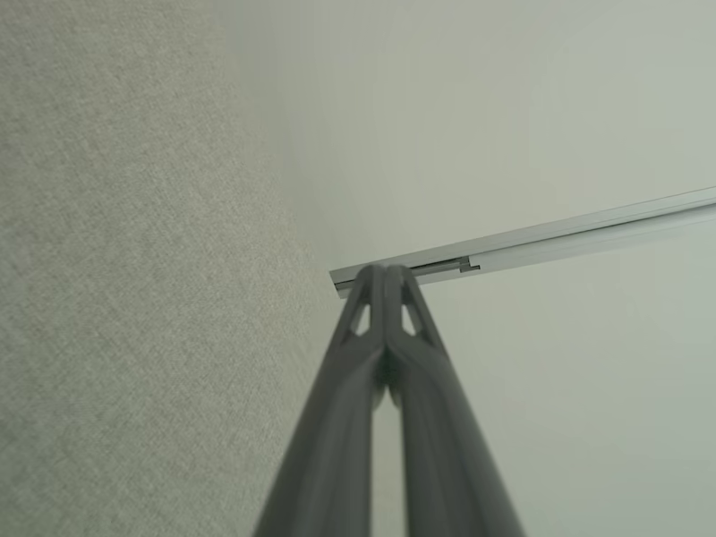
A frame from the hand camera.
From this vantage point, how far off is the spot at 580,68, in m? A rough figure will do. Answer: Approx. 0.58 meters
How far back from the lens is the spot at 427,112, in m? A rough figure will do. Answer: Approx. 0.64 meters
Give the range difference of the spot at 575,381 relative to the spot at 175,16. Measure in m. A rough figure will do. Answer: Approx. 0.53 meters
